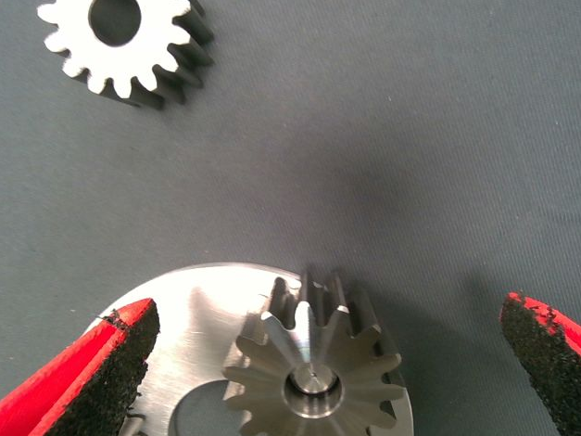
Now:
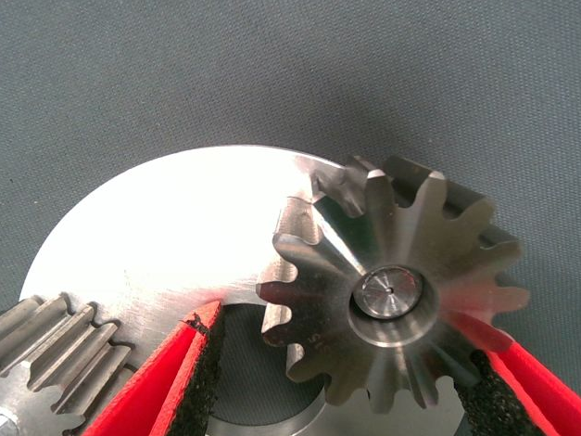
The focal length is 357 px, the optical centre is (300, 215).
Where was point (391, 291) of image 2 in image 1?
[314, 375]
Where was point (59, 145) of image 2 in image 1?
[89, 269]
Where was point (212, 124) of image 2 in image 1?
[196, 249]
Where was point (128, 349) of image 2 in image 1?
[140, 420]
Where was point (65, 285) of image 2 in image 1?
hidden
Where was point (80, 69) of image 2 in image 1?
[103, 218]
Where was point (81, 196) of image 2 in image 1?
[104, 304]
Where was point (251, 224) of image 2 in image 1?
[227, 321]
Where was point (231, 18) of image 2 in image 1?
[204, 179]
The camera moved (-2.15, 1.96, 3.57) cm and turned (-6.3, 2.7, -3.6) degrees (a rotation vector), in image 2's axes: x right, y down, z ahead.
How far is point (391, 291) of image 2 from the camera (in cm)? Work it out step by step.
Match in image 1: (314, 375)
Lens distortion: small
Without the rotation = (314, 375) rotated by (6.3, -2.7, 3.6) degrees = (288, 330)
Disparity in x = 288 - 391 = -103 px
Pixels from centre = 288 - 300 = -12 px
Depth = (focal length · move right - pixels from centre · move ahead) / disparity = (357 · (-2.15) - (-12) · 3.57) / (-103) = (-767.55 - (-42.84)) / (-103) = -724.71 / (-103) = 7.0 cm
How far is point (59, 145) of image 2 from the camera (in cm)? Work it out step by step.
Match in image 1: (89, 269)
Lens distortion: small
Without the rotation = (89, 269) rotated by (6.3, -2.7, 3.6) degrees = (66, 216)
Disparity in y = 216 - 145 = 71 px
Pixels from centre = 216 - 215 = 1 px
Depth = (focal length · move down - pixels from centre · move ahead) / disparity = (357 · 1.96 - 1 · 3.57) / 71 = (699.72 - 3.57) / 71 = 696.15 / 71 = 9.8 cm
